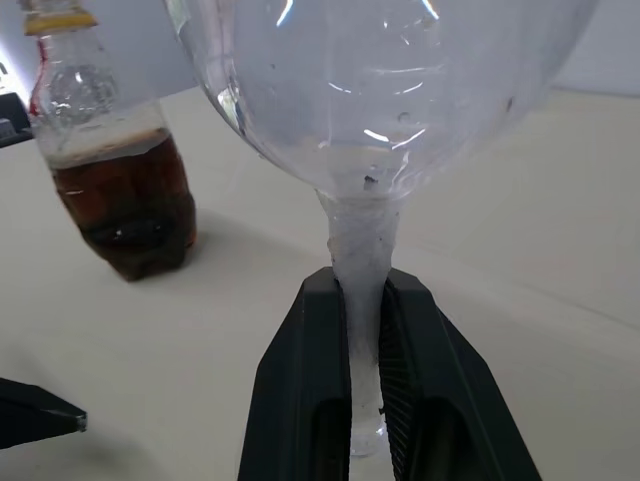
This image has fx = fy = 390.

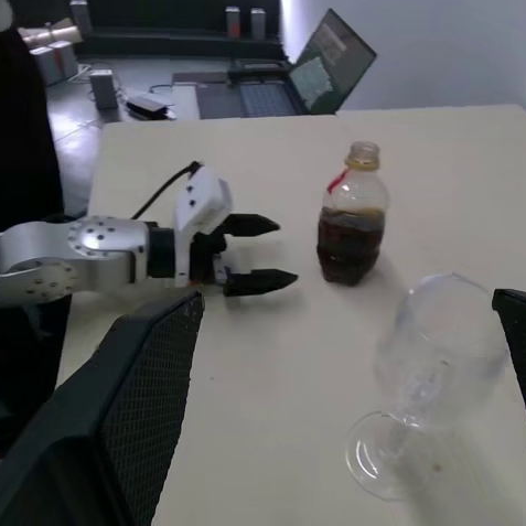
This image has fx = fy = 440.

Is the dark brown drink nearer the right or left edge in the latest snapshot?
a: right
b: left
a
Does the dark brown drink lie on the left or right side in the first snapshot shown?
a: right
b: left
b
